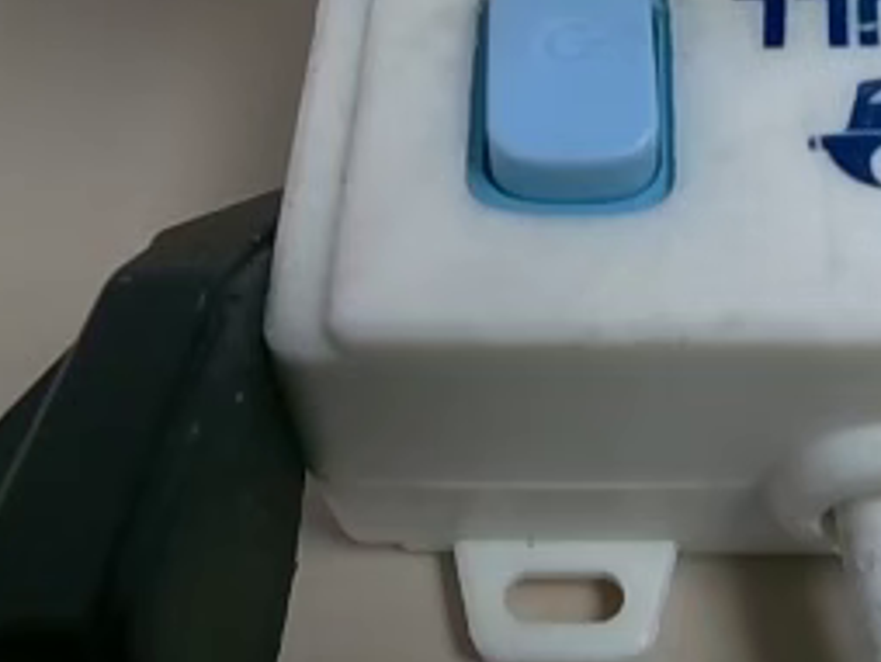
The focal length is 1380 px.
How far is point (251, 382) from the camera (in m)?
0.081
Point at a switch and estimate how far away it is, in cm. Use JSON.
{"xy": [574, 81], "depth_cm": 8.6}
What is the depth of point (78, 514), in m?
0.064
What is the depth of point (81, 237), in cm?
12.7
